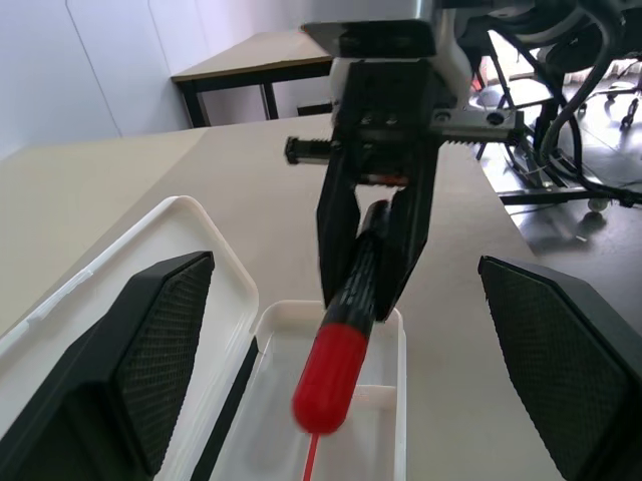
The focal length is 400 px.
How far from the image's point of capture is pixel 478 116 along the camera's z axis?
15.7cm

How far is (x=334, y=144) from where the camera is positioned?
170mm

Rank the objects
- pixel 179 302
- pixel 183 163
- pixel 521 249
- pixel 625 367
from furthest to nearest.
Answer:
pixel 183 163 → pixel 521 249 → pixel 179 302 → pixel 625 367

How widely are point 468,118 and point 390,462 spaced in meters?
0.150

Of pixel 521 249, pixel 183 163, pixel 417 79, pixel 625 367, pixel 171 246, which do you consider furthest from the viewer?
pixel 183 163

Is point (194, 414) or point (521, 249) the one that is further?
point (521, 249)

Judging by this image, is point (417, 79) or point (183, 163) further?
point (183, 163)

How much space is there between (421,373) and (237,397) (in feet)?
0.323

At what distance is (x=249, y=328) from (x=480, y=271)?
164 millimetres

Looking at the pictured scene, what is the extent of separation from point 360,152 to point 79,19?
3.385 feet

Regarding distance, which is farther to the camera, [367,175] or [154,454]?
[367,175]

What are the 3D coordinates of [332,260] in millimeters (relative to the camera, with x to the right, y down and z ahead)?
(5, 7, 158)

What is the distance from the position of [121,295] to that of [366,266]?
108mm

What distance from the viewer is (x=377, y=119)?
15.9 cm

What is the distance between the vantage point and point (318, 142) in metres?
0.194

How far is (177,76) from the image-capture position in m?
1.258

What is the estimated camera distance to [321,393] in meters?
0.116

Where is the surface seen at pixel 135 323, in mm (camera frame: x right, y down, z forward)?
(-30, 13, 65)

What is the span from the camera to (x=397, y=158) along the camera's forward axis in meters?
0.164

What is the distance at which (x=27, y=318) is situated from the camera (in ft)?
0.438

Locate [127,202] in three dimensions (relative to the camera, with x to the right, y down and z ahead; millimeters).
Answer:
(-231, -47, 475)

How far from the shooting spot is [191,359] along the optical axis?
0.087 m

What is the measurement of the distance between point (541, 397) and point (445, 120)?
0.117 meters
